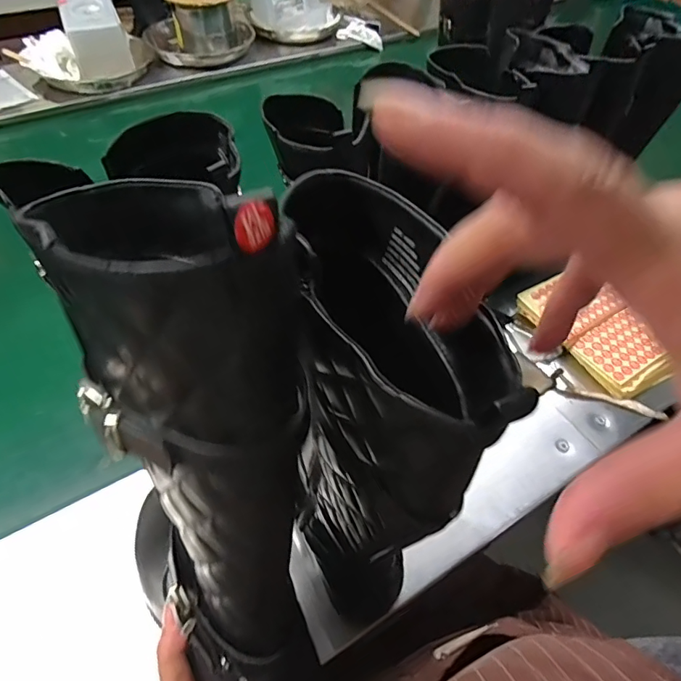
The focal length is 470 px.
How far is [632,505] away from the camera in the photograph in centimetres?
11.4

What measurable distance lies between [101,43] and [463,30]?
73.8 centimetres

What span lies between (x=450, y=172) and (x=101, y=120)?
1.195 metres

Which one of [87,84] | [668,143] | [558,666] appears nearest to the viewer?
[558,666]

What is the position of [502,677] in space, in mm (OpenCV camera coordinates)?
(83, 171, 235)

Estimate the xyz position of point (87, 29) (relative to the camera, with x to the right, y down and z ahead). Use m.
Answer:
(-0.495, -0.607, 0.942)

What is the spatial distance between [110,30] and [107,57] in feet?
0.173

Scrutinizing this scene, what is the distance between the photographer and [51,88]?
1.036 metres

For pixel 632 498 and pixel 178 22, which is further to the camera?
pixel 178 22

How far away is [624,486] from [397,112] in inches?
4.11

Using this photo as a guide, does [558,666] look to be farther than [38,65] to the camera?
No

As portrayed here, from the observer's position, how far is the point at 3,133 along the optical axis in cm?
103.7

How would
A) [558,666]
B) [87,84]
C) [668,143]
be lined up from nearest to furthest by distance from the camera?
[558,666] < [87,84] < [668,143]

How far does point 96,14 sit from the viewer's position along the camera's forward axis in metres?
0.947

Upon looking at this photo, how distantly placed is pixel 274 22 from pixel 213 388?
1.297m

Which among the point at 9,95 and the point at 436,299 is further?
the point at 9,95

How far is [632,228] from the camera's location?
106 millimetres

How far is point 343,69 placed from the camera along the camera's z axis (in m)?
1.302

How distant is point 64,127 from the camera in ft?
3.523

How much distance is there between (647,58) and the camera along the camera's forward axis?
21.33 inches

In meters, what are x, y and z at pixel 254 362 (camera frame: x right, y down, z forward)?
(-0.030, 0.008, 0.164)

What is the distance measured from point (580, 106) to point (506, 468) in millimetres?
397

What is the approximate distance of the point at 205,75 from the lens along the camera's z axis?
1145mm
